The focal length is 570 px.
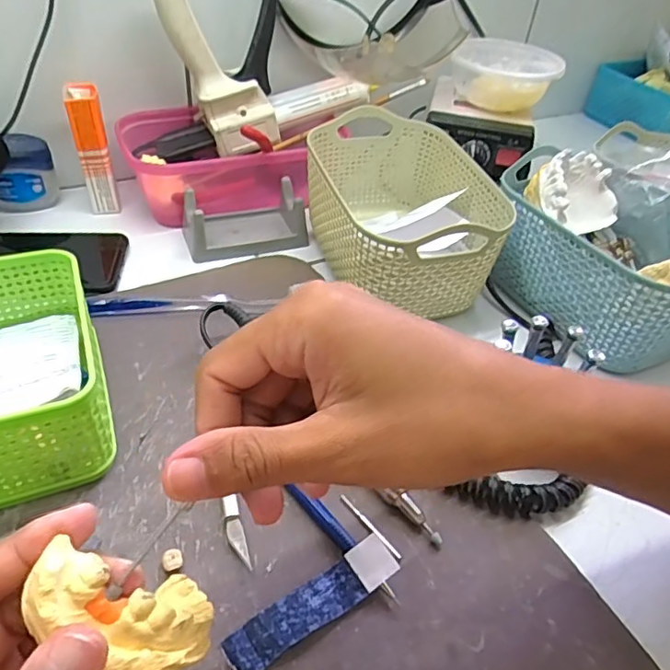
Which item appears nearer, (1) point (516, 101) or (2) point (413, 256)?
(2) point (413, 256)

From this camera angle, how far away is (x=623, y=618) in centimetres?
26.5

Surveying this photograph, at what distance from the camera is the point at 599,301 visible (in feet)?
1.195

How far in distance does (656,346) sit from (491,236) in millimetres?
127

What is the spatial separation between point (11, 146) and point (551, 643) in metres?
0.492

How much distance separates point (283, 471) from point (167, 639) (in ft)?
0.214

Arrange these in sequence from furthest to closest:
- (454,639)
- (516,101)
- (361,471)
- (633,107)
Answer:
(633,107) → (516,101) → (454,639) → (361,471)

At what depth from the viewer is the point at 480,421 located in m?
0.178

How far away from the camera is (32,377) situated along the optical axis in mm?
297

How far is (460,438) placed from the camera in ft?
0.581

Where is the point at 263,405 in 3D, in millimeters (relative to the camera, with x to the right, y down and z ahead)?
(-27, 27, 215)

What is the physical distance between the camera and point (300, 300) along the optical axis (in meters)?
0.189

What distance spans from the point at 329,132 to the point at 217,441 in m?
0.339

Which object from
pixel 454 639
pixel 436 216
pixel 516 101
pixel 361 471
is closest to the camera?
pixel 361 471

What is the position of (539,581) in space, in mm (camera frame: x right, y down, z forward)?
(100, 120, 277)

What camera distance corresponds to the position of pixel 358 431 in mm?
177

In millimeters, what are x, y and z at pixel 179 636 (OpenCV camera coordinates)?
(-50, 96, 182)

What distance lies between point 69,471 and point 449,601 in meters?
0.196

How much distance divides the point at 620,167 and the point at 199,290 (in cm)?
33.2

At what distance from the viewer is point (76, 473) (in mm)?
288

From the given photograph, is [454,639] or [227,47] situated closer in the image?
[454,639]

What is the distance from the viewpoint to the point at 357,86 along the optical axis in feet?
1.712

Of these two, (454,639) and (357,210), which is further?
(357,210)
